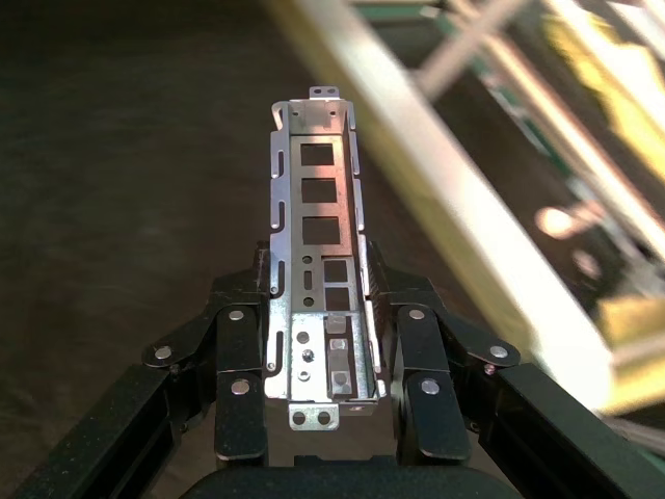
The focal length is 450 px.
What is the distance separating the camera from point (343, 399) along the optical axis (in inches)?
5.07

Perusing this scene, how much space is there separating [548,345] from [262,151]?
0.335 m

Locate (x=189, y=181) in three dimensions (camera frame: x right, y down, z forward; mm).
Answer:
(-95, -45, 292)

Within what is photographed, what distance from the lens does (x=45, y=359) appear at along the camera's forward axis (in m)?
0.210

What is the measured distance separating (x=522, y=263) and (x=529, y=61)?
20.36 inches

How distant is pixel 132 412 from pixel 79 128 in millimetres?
235

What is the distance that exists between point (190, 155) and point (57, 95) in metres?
0.086

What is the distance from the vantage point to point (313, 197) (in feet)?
0.544

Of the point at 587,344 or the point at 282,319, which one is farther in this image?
the point at 587,344

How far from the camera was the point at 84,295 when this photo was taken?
23.0 centimetres

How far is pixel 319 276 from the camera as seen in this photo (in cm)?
14.9

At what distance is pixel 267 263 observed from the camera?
0.149 metres

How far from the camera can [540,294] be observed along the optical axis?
1.601ft

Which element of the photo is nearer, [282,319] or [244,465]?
[244,465]

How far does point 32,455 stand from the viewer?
0.641 ft

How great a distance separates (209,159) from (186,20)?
128 mm

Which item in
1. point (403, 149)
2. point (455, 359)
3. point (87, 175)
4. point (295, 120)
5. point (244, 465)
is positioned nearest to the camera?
point (244, 465)

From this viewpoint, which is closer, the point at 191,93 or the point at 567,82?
the point at 191,93

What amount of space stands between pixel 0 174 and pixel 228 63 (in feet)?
0.632

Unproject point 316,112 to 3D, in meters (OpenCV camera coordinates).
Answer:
(-0.007, -0.055, 0.182)

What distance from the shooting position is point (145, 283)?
252 mm

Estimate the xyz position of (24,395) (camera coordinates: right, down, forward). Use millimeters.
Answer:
(-146, 70, 200)

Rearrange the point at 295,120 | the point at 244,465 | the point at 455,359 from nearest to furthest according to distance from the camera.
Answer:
the point at 244,465
the point at 455,359
the point at 295,120
